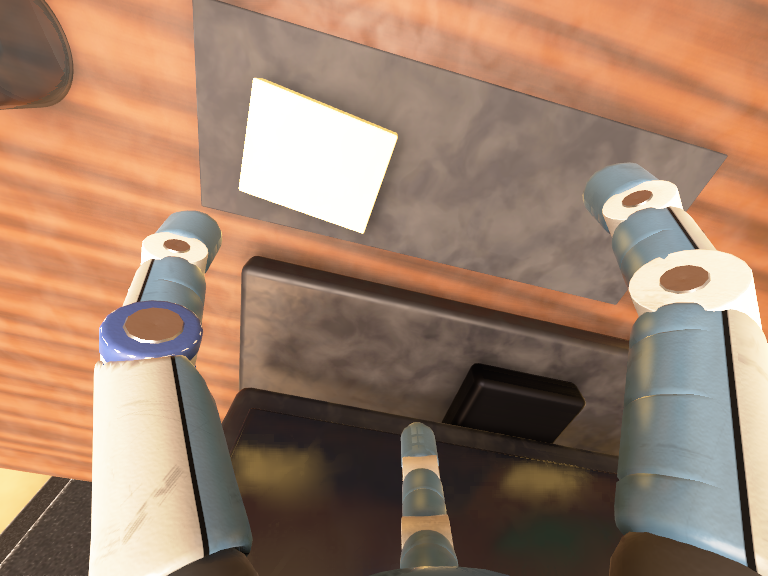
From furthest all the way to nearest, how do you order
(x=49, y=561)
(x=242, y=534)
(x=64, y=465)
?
(x=49, y=561) > (x=64, y=465) > (x=242, y=534)

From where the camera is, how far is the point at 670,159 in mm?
317

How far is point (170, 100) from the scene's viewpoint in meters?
0.318

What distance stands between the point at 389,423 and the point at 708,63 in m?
0.475

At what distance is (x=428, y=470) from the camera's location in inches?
5.74

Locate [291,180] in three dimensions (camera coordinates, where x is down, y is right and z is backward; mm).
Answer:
(-103, -89, -315)

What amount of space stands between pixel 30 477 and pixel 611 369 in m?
2.838

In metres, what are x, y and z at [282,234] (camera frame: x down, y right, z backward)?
(-0.063, -0.120, -0.388)

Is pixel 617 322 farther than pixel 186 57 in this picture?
Yes

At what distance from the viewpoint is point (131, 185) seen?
14.26 inches

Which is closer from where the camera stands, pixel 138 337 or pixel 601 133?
pixel 138 337

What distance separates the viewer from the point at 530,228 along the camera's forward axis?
1.171ft

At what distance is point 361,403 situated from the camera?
0.478 meters

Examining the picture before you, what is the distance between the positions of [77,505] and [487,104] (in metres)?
1.385

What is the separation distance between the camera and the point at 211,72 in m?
0.290

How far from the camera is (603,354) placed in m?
0.418

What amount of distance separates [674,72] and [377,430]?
461 mm

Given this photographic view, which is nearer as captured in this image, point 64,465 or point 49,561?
point 64,465

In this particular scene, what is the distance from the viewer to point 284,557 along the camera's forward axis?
0.877 feet

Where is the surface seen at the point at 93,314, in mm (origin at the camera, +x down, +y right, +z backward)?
(37, -405, -457)

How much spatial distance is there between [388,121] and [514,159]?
5.03 inches

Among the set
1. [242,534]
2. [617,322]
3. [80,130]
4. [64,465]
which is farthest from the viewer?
[64,465]

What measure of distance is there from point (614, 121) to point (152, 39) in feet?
1.394
